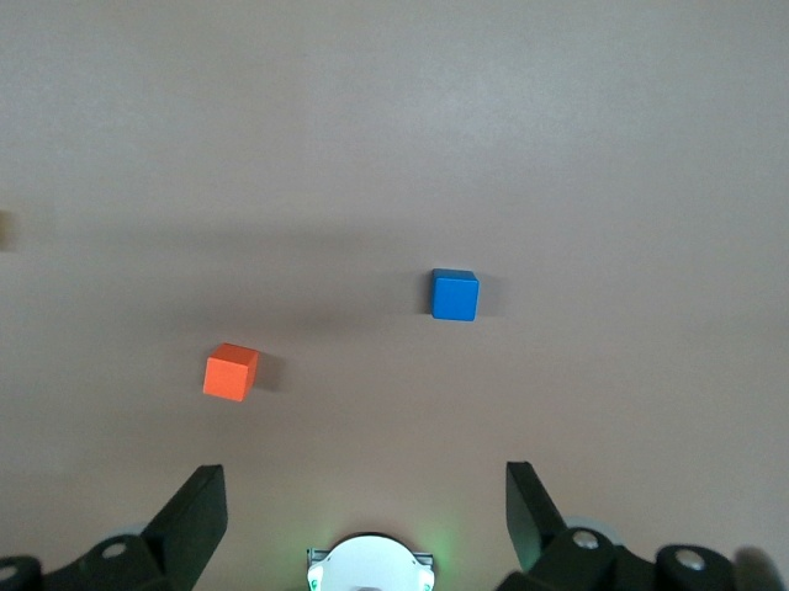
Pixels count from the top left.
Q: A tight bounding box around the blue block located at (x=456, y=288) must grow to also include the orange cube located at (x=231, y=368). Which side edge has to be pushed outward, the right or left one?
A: Left.
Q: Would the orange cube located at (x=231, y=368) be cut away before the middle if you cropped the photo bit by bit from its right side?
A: No.
